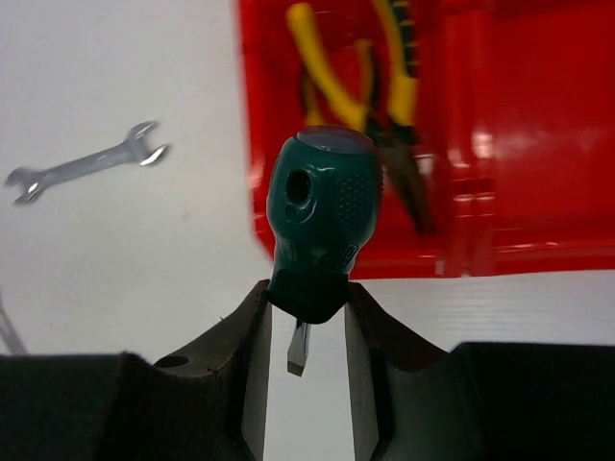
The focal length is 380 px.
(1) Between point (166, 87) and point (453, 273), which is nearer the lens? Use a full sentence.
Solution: Of point (453, 273) and point (166, 87), the lower depth value goes to point (453, 273).
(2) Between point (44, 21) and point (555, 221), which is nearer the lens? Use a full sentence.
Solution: Of point (555, 221) and point (44, 21), the lower depth value goes to point (555, 221).
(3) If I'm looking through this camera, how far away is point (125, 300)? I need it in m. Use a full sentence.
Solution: The camera sees point (125, 300) at a depth of 0.335 meters.
